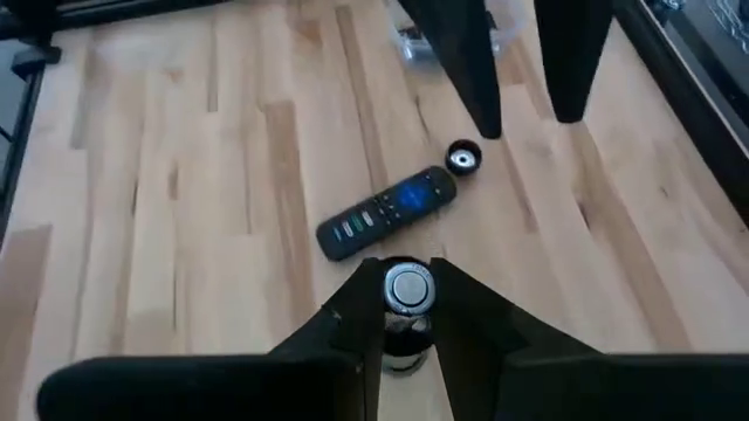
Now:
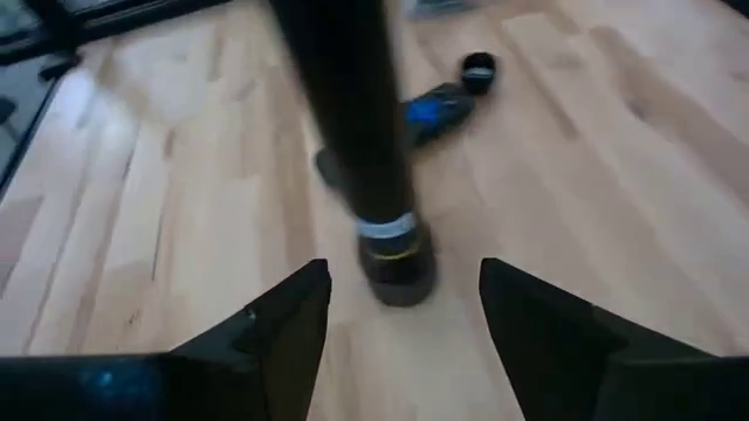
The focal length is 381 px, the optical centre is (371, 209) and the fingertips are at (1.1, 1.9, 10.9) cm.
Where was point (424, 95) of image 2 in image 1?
[415, 176]
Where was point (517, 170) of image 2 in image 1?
[484, 260]
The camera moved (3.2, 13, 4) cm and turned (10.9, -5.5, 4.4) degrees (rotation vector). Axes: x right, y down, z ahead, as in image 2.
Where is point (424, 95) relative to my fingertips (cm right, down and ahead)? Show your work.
In image 1: (415, 176)
Lens distortion: small
With the camera's turn undone = (415, 176) rotated by (-10.9, 5.5, -4.4) degrees = (453, 244)
Disparity in y = 244 - 95 = 149 px
Pixels from centre = 244 - 209 = 35 px
Depth = (focal length · move down - pixels from centre · move ahead) / disparity = (381 · 13 - 35 · 4) / 149 = (4953 - 140) / 149 = 4813 / 149 = 32.3 cm
Right of the camera = (x - centre x) · depth / focal length = (424 - 371) · 32.3 / 381 = 4.5 cm
Down from the camera = (y - centre y) · depth / focal length = (95 - 209) · 32.3 / 381 = -9.7 cm
Offset = (right, down, depth) - fingertips = (4.5, -9.7, 32.3) - (1.1, 1.9, 10.9) = (3.4, -11.6, 21.4) cm
Between the fingers? no
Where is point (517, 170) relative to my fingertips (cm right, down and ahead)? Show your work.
In image 1: (484, 260)
Lens distortion: small
With the camera's turn undone = (484, 260) rotated by (-10.9, 5.5, -4.4) degrees = (538, 329)
Disparity in y = 329 - 170 = 159 px
Pixels from centre = 329 - 209 = 120 px
Depth = (focal length · move down - pixels from centre · move ahead) / disparity = (381 · 13 - 120 · 4) / 159 = (4953 - 480) / 159 = 4473 / 159 = 28.1 cm
Right of the camera = (x - centre x) · depth / focal length = (517 - 371) · 28.1 / 381 = 10.8 cm
Down from the camera = (y - centre y) · depth / focal length = (170 - 209) · 28.1 / 381 = -2.9 cm
Offset = (right, down, depth) - fingertips = (10.8, -2.9, 28.1) - (1.1, 1.9, 10.9) = (9.7, -4.8, 17.2) cm
Between the fingers? no
